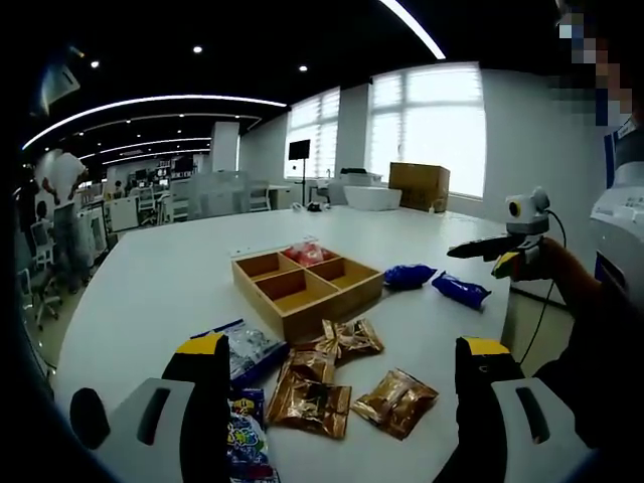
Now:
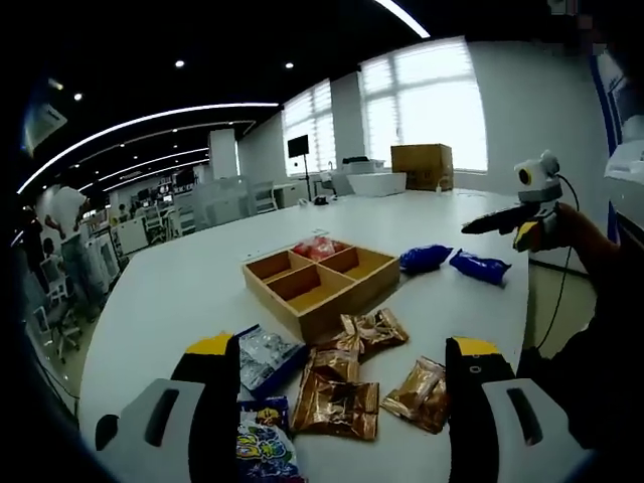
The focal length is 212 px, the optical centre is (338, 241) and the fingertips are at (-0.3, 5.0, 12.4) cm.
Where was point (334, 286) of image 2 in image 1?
[319, 292]
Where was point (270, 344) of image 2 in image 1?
[252, 339]
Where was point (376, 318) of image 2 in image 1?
[355, 327]
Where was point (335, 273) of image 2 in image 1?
[321, 280]
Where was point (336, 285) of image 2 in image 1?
[321, 291]
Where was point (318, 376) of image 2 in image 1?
[295, 374]
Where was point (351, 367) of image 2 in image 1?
[327, 369]
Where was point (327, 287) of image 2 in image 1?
[312, 292]
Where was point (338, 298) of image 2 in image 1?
[321, 304]
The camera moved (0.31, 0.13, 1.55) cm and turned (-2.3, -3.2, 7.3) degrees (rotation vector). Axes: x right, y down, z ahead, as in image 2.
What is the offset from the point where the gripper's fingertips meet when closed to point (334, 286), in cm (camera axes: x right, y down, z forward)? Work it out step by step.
Match in image 1: (319, 292)
Lens distortion: small
With the camera's turn undone = (319, 292) rotated by (2.3, 3.2, -7.3) degrees = (337, 284)
Disparity in x = 337 − 334 = 3 px, too small to triangulate
Depth by eye ≈ 33.5 cm
Right of the camera = (x − centre x) × depth / focal length = (334 − 338) × 33.5 / 212 = -0.6 cm
Down from the camera = (y − centre y) × depth / focal length = (286 − 241) × 33.5 / 212 = 7.1 cm
Offset = (right, down, depth) − fingertips = (-0.6, 7.1, 33.5) − (-0.3, 5.0, 12.4) = (-0.3, 2.1, 21.1) cm
Would the fingertips close on that exact spot? no
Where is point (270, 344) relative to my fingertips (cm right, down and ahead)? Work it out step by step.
Match in image 1: (252, 339)
Lens distortion: too large to triangulate
Depth by eye ≈ 21.4 cm
Right of the camera ≈ -7.9 cm
Down from the camera ≈ 11.8 cm
Offset = (right, down, depth) − fingertips = (-7.9, 11.8, 21.4) − (-0.3, 5.0, 12.4) = (-7.6, 6.8, 9.0) cm
Would the fingertips close on that exact spot? no
